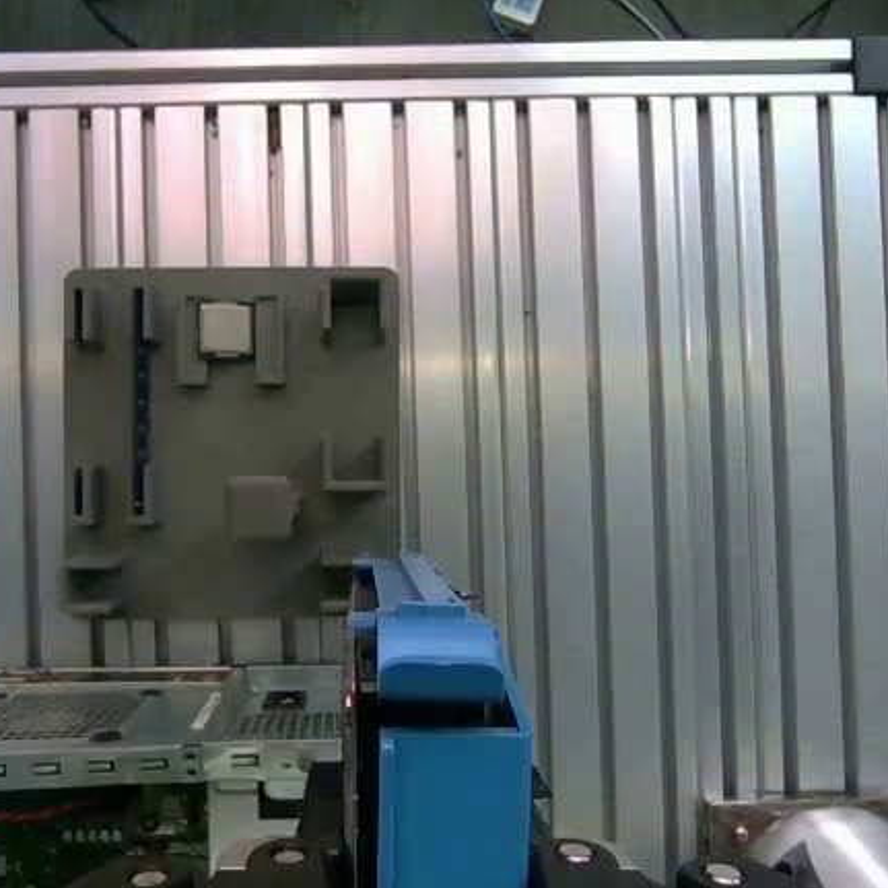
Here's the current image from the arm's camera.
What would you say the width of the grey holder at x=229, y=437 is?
207 millimeters, roughly.
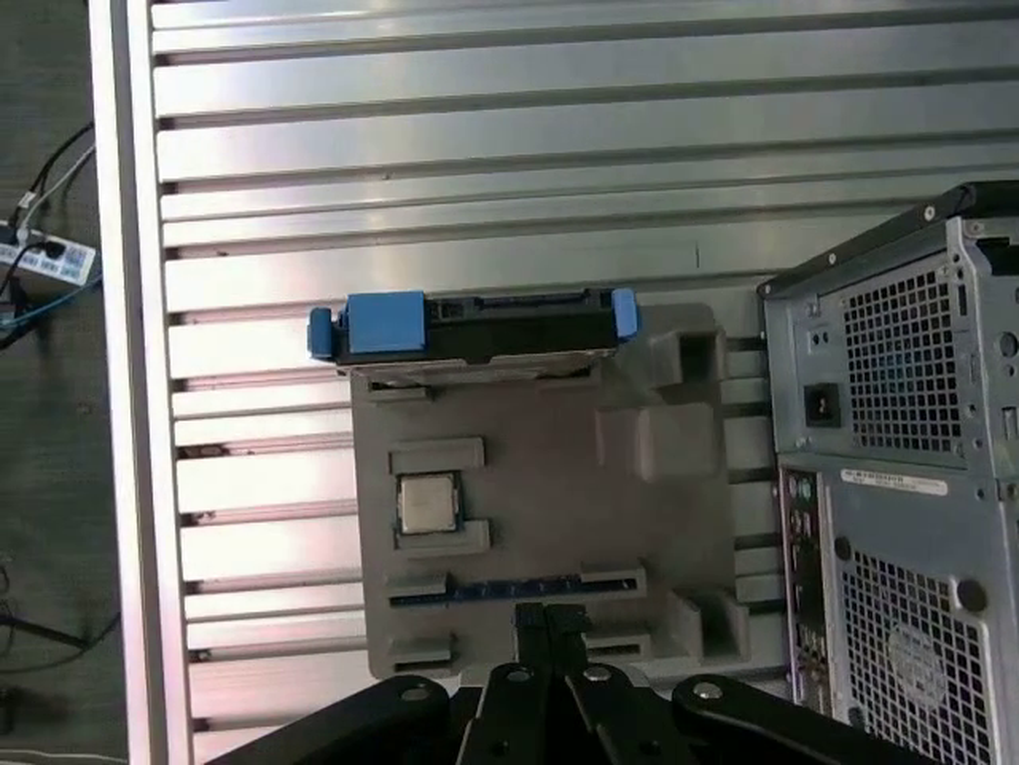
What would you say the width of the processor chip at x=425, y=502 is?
34 millimeters, roughly.
